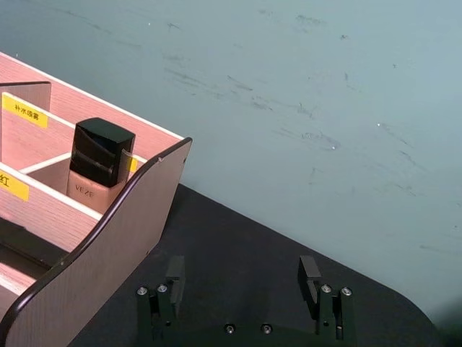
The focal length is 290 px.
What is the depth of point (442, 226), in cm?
38.5
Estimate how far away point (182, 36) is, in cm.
40.3
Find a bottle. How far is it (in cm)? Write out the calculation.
Pixel: (102, 144)
Endpoints: (71, 160), (128, 170)
Apparent span = √((128 - 71)² + (170 - 160)²) = 58 px
Physical span ≈ 4.3 cm
Depth = focal length × physical span / apparent span = 290 × 4.3 / 58 = 21.5 cm
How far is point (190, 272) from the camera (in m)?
0.310
